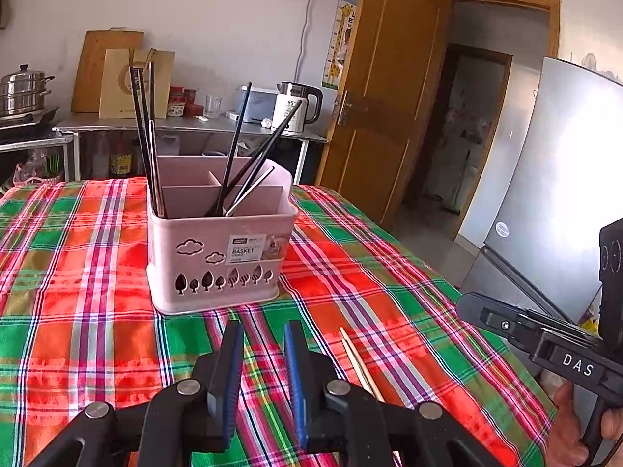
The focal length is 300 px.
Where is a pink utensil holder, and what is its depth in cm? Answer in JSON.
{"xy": [206, 262], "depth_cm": 28.9}
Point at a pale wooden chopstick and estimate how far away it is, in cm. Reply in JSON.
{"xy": [364, 375], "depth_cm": 26.8}
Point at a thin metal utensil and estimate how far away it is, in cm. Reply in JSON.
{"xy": [222, 196], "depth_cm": 29.8}
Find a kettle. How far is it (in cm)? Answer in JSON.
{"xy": [290, 92], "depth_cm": 118.6}
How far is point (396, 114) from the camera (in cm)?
147.7
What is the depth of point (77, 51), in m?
1.031
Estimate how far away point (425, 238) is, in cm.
247.9
